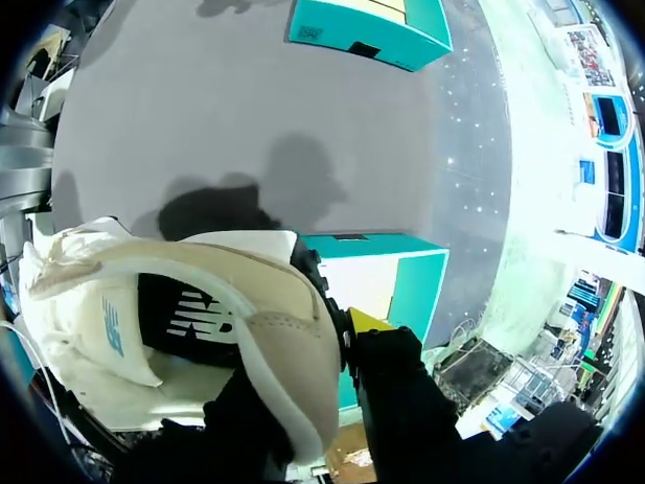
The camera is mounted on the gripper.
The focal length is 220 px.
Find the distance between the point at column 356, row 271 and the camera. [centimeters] Its depth is about 45.7 cm.
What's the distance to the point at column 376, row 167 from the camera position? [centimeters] Somewhere near 42.0 cm.
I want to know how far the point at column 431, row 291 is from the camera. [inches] Roughly 14.9 in from the viewpoint.
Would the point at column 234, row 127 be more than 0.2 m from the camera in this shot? yes
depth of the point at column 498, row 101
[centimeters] That's 47.1 cm.
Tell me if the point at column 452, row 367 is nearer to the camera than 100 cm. no
